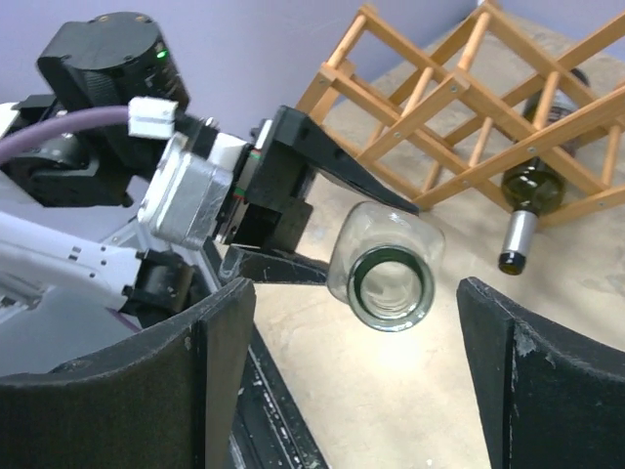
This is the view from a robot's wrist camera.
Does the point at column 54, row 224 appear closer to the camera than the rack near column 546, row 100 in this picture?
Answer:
no
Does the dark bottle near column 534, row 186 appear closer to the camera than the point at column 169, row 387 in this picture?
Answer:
no
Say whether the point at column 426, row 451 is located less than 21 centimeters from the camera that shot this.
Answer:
no
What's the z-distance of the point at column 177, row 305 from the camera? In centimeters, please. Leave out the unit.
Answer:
53.6
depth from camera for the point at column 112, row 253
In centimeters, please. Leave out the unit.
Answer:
51.6
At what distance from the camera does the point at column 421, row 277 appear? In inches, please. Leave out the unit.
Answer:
5.4
